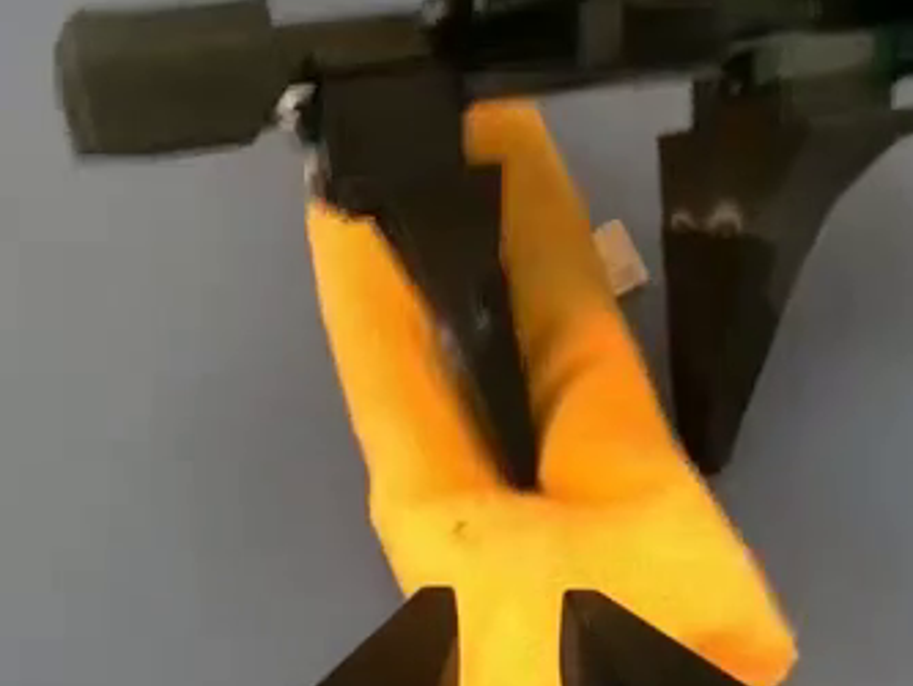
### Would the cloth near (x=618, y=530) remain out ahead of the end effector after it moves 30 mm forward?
yep

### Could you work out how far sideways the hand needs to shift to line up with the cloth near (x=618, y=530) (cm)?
right: 2.7 cm

